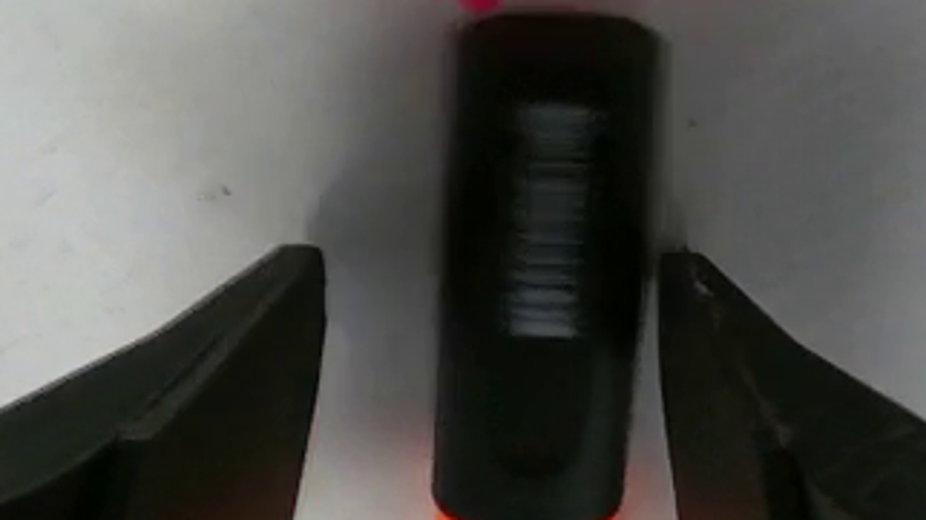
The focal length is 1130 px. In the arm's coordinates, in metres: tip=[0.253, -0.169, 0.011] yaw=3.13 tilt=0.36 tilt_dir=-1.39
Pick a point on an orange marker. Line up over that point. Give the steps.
Orange marker: at (544, 239)
Spot straight below the gripper: (486, 275)
Offset right in the picture: about 0.009 m
Offset up in the picture: about 0.012 m
Picture right, in the arm's axes = (cos(yaw), sin(yaw)) = (cos(3.13), sin(3.13)) = (-1.000, 0.012)
Picture up, in the arm's axes = (-sin(yaw), cos(yaw)) = (-0.012, -1.000)
Move = offset right * picture right + offset up * picture up = 0.009 * (-1.000, 0.012) + 0.012 * (-0.012, -1.000) = (-0.009, -0.012) m
New position = tip + move = (0.253, -0.169) + (-0.009, -0.012) = (0.244, -0.181) m
Distance to move = sqrt((-0.009)^2 + (-0.012)^2) = 0.015 m
Lined up before moving (within 0.02 m)? 0.015 < 0.02, so yes
